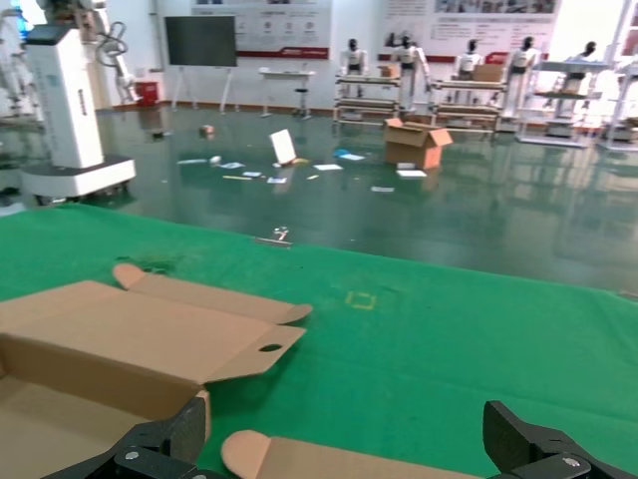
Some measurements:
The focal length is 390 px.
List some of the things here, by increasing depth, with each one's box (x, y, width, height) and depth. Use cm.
1. open brown cardboard box: [0, 264, 311, 215]; 36.4 cm
2. white mobile robot base: [21, 25, 115, 178]; 287.2 cm
3. white paper sheet: [397, 170, 31, 9]; 413.4 cm
4. small cardboard box: [384, 119, 69, 51]; 415.6 cm
5. white paper sheet: [270, 130, 26, 35]; 428.8 cm
6. humanoid robot: [503, 37, 37, 81]; 543.8 cm
7. small cardboard box: [473, 65, 30, 18]; 570.3 cm
8. humanoid robot: [391, 36, 40, 75]; 595.2 cm
9. small cardboard box: [378, 64, 23, 14]; 610.1 cm
10. humanoid robot: [341, 39, 28, 59]; 613.0 cm
11. black display screen: [164, 16, 73, 51]; 632.6 cm
12. white desk: [259, 68, 57, 50]; 638.9 cm
13. red box: [136, 82, 23, 25]; 656.8 cm

